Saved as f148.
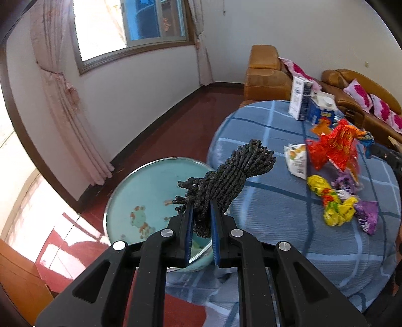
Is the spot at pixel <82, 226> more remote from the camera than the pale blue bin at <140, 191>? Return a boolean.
true
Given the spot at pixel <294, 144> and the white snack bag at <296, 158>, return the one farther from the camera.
the spot at pixel <294, 144>
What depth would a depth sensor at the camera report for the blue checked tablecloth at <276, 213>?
194 mm
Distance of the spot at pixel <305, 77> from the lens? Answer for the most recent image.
1048 mm
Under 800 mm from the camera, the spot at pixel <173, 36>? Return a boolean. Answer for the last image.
false
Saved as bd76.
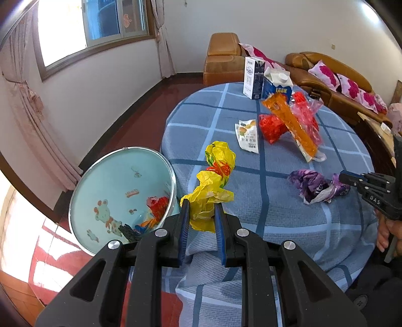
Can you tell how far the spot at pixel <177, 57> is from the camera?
2098 mm
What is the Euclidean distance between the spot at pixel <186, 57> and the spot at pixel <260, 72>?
2332 mm
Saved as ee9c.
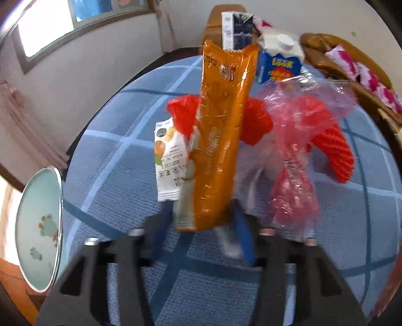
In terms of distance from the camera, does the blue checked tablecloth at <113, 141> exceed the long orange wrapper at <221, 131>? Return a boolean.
true
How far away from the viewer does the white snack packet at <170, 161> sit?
137 mm
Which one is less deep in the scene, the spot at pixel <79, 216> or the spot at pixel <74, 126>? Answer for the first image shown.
the spot at pixel <74, 126>
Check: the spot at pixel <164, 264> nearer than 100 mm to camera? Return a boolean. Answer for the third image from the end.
true
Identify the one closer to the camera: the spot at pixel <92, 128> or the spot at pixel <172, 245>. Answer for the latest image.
the spot at pixel <172, 245>
